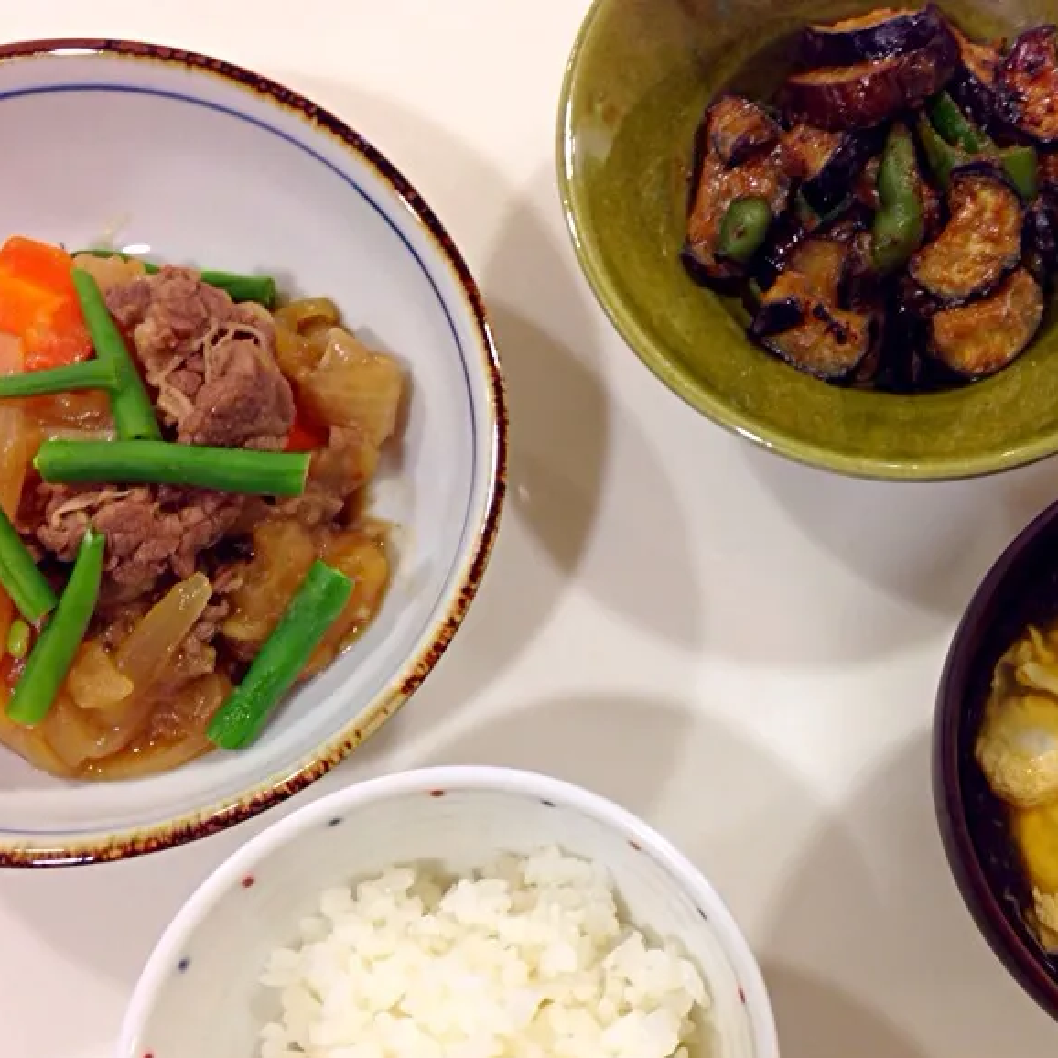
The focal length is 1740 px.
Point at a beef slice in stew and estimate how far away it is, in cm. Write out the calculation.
Pixel: (134, 526)
Opposite edges: (21, 520), (244, 528)
Span in pixels = sqrt((244 - 21)^2 + (528 - 520)^2) = 223 px
True span: about 4.1 cm
Depth = focal length * true span / span in pixels = 1740 * 4.1 / 223 = 32.0 cm
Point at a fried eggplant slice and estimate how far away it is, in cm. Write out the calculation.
Pixel: (727, 187)
Opposite edges: (709, 284), (745, 99)
Span in pixels = sqrt((745 - 709)^2 + (284 - 99)^2) = 188 px
True span: about 3.6 cm
Depth = focal length * true span / span in pixels = 1740 * 3.6 / 188 = 33.3 cm
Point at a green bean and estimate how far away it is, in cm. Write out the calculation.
Pixel: (169, 465)
Opposite edges: (33, 458), (304, 473)
Span in pixels = sqrt((304 - 33)^2 + (473 - 458)^2) = 271 px
True span: about 5.0 cm
Depth = focal length * true span / span in pixels = 1740 * 5.0 / 271 = 32.1 cm
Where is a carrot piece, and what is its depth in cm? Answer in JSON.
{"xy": [21, 312], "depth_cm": 33.1}
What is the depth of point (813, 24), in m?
0.35
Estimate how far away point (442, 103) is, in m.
0.37
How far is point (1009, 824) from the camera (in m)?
0.33
